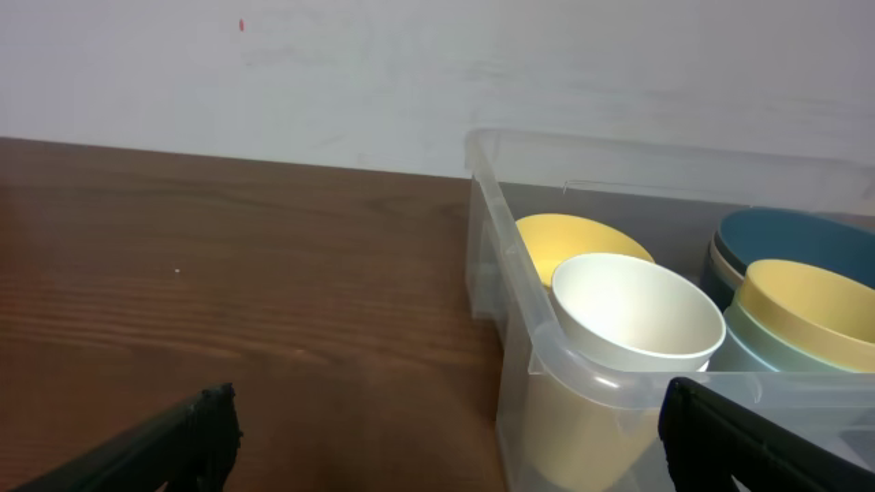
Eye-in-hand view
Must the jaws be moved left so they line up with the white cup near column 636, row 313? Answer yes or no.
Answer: no
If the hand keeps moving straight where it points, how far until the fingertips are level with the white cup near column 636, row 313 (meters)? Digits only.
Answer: 0.123
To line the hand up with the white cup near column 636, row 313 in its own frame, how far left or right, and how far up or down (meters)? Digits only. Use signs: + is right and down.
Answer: 0.103, 0.062
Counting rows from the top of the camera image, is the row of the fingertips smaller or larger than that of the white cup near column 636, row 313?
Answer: larger
